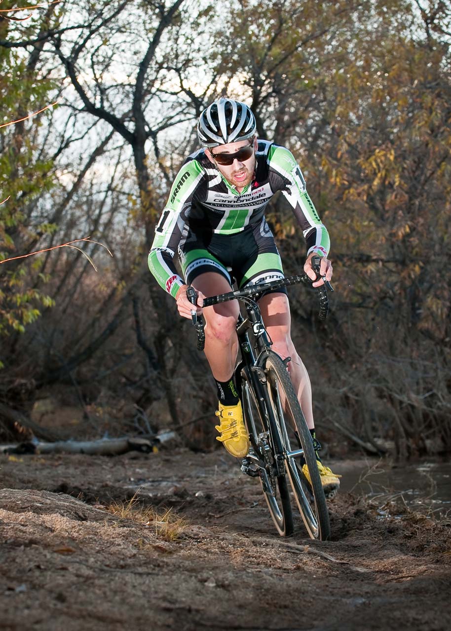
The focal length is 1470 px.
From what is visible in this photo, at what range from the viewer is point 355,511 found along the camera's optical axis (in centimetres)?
1087

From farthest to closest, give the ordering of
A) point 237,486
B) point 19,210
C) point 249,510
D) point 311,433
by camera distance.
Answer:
1. point 19,210
2. point 237,486
3. point 249,510
4. point 311,433

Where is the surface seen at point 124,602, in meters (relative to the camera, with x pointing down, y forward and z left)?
(1.01, 5.17, 0.35)

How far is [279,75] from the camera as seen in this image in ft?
85.7

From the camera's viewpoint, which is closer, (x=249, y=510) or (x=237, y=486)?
(x=249, y=510)

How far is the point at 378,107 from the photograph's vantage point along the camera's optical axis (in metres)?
24.9

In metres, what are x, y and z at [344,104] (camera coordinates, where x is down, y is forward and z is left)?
(-3.29, 22.97, -1.85)

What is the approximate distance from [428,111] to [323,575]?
55.7 ft

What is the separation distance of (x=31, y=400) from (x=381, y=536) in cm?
2200

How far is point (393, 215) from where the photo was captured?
79.9 ft

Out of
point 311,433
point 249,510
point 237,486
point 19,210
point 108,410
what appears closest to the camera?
point 311,433

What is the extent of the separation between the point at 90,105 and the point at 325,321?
591 centimetres

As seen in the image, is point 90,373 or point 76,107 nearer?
point 76,107

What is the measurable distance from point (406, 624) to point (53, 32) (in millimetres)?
19112

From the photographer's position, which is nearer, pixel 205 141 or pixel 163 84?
pixel 205 141

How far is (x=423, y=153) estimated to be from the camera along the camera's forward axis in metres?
24.4

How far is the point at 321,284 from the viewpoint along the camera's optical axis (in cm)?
870

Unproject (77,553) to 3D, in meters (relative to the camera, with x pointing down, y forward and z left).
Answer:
(1.04, 6.42, 0.65)

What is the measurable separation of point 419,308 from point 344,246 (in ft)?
6.43

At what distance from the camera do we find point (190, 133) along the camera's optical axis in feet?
90.7

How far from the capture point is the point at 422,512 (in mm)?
12562

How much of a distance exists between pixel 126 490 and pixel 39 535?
6269 mm

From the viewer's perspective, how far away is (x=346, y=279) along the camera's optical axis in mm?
25125
